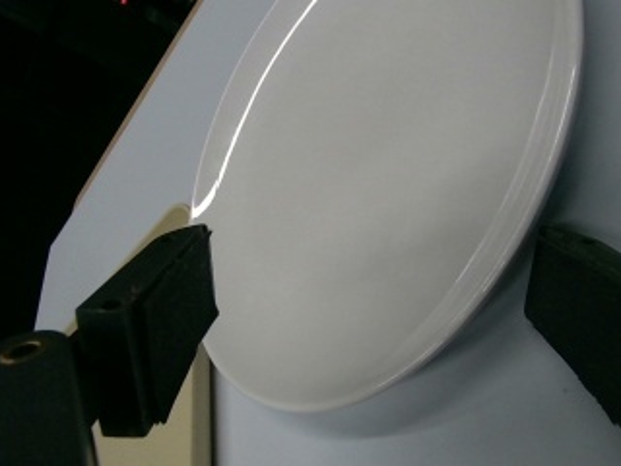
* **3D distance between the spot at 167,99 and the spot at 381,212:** 13 in
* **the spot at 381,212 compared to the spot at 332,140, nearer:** the spot at 381,212
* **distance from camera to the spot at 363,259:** 6 in
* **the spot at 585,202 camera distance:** 4 in
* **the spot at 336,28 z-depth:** 8 in
